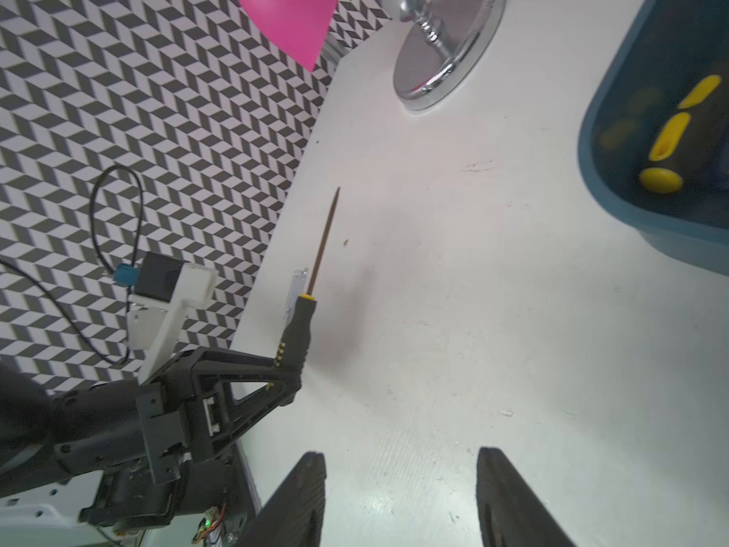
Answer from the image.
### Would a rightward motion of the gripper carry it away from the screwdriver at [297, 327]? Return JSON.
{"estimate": true}

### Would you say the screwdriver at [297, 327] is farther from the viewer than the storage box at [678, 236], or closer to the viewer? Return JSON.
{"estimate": "farther"}

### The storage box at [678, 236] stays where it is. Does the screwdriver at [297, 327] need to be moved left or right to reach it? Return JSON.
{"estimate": "right"}

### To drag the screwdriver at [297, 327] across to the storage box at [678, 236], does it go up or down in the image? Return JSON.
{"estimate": "up"}

